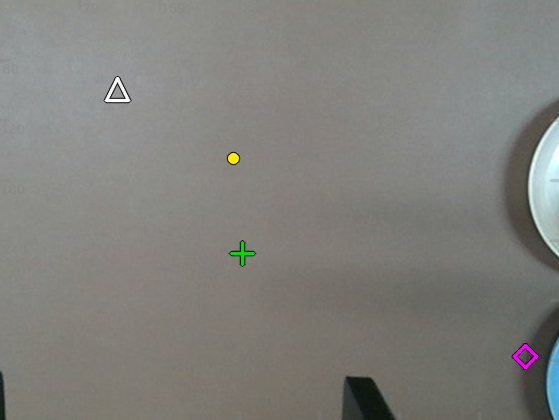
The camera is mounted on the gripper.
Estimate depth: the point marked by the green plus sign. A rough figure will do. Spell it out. Sixty-one centimetres.
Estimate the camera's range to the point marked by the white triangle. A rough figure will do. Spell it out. Fifty-eight centimetres.
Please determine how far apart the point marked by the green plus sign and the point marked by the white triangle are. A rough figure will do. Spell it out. Twenty-two centimetres.
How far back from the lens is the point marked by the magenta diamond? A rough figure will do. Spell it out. Sixty-six centimetres.
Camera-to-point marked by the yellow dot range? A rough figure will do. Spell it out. Sixty centimetres.
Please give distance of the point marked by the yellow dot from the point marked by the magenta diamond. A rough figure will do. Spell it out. Thirty-eight centimetres.
